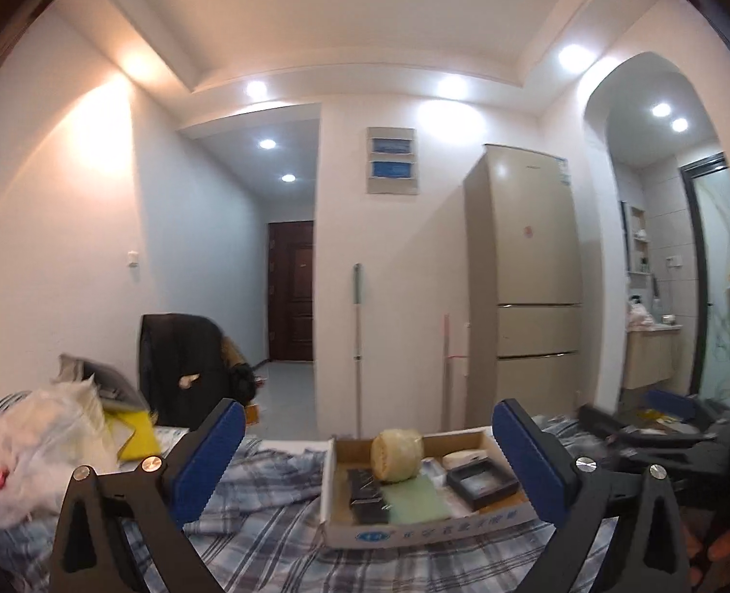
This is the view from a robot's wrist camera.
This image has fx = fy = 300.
What is the distance between the camera and the surface at [611, 264]? Answer in meters.

1.33m

nearer the camera? the surface at [214, 157] or the surface at [390, 565]

the surface at [390, 565]

Please tell me the depth of the surface at [443, 129] as seen from the camera. Answer in meters.

1.80m

closer to camera: the surface at [382, 195] or the surface at [274, 220]?

the surface at [382, 195]

how far away is the surface at [506, 221] from the camera in this shot
Answer in meters.

1.28m

